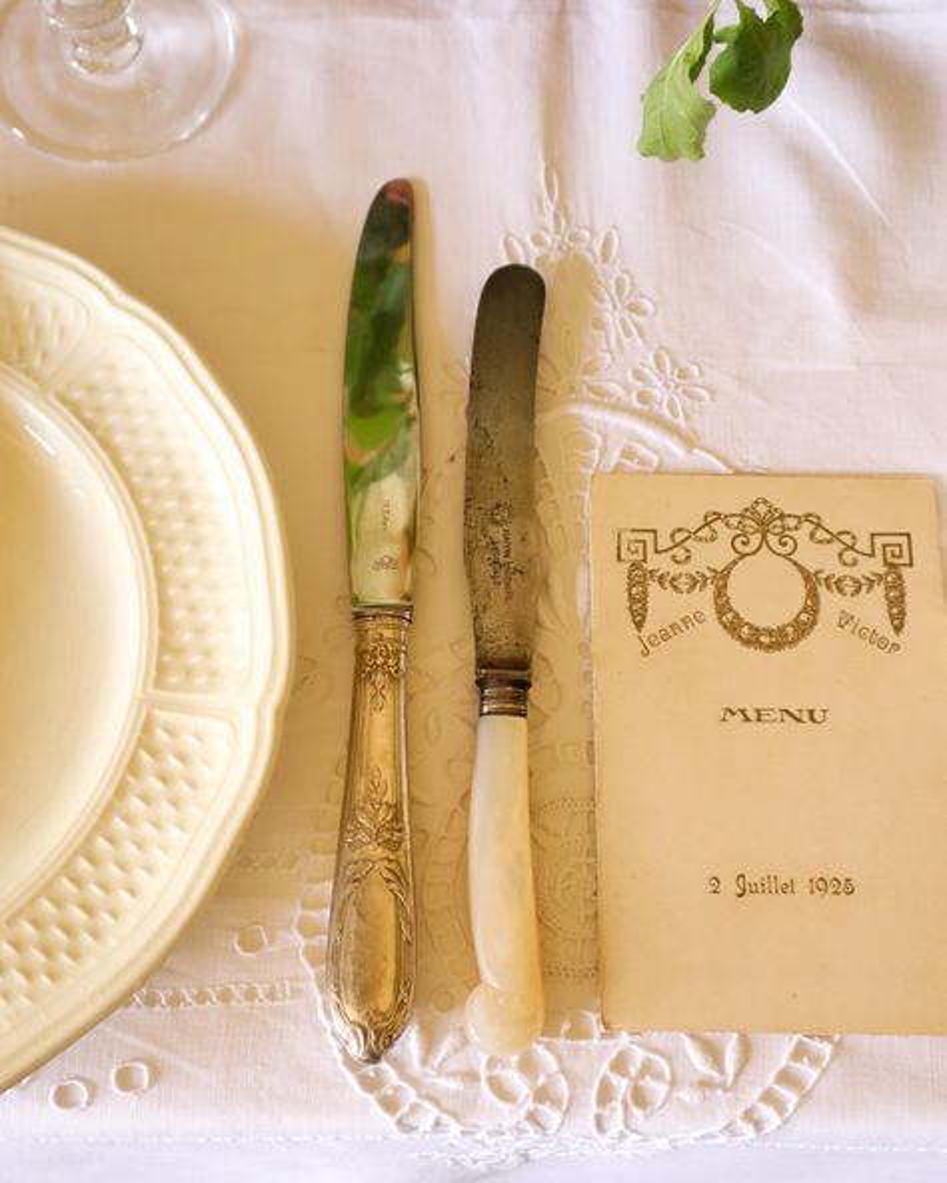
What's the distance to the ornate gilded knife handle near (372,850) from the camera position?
Around 47.0 centimetres.
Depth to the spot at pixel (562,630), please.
Around 51.1 centimetres.
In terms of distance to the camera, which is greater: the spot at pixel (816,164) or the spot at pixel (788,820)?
The spot at pixel (816,164).
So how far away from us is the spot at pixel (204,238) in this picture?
Around 55.5 centimetres.
